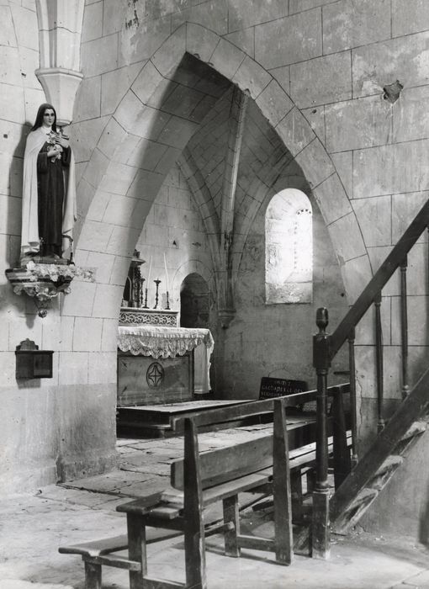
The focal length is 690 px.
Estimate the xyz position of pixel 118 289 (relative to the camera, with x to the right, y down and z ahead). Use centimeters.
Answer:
(-95, -5, 680)

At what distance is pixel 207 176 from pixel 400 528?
9189 mm

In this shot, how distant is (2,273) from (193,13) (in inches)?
107

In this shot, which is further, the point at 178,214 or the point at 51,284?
the point at 178,214

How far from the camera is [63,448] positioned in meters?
6.28

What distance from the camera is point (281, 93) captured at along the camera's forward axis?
5195 millimetres

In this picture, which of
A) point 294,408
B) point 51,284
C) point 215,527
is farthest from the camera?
point 294,408

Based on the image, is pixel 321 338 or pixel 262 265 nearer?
pixel 321 338

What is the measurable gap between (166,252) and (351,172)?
7.57 m

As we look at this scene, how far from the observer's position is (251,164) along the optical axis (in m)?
12.4

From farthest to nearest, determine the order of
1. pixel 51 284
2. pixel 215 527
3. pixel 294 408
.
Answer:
1. pixel 294 408
2. pixel 51 284
3. pixel 215 527

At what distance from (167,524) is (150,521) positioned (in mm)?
87

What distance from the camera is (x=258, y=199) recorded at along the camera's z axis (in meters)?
12.6

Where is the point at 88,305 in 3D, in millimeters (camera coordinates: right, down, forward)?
(-1207, 109, 6598)

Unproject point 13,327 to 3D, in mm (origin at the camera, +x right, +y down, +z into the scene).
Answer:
(-1736, 288, 5949)

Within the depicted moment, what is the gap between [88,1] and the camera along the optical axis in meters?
6.50

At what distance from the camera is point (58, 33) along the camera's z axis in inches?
246

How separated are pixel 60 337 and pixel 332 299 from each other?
20.9 ft

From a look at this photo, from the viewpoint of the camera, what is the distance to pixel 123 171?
6473mm

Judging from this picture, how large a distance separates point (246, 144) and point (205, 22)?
6536 millimetres

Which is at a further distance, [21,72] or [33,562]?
[21,72]

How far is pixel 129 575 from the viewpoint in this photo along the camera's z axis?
3.47 meters

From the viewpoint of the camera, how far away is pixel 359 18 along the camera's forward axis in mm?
4824
